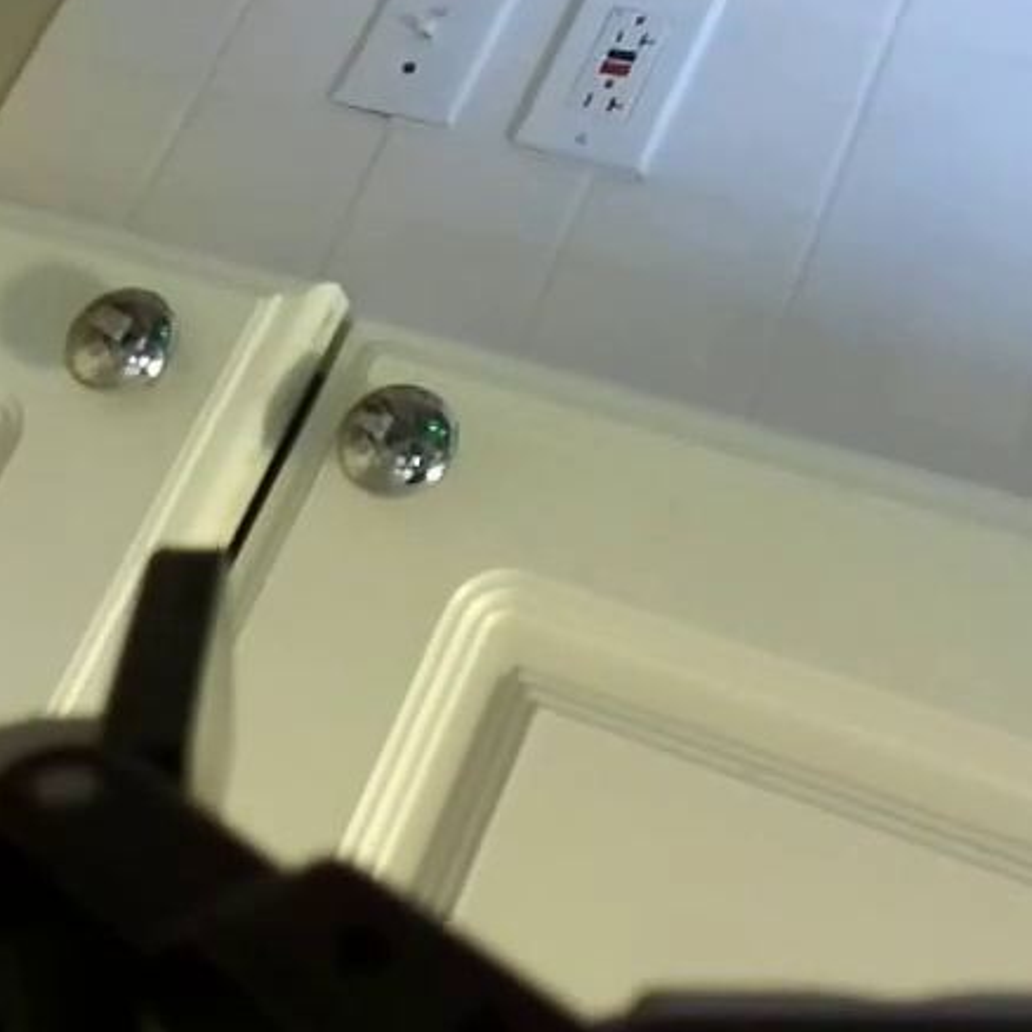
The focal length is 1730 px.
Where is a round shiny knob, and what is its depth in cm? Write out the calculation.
Position in the image: (394, 439)
Opposite edges: (338, 440), (458, 440)
Size in the image = 458 - 338 = 120 px
Physical size ≈ 3.0 cm
Depth = focal length · physical size / size in the image = 1730 · 3.0 / 120 = 43.2 cm
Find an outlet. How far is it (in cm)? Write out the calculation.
Position in the image: (634, 43)
Opposite edges: (565, 42), (679, 98)
Size in the image = √((679 - 565)² + (98 - 42)²) = 127 px
Physical size ≈ 6.6 cm
Depth = focal length · physical size / size in the image = 1730 · 6.6 / 127 = 89.9 cm
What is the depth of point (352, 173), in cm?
85.6
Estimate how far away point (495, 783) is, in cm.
39.8
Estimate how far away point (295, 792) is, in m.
0.388
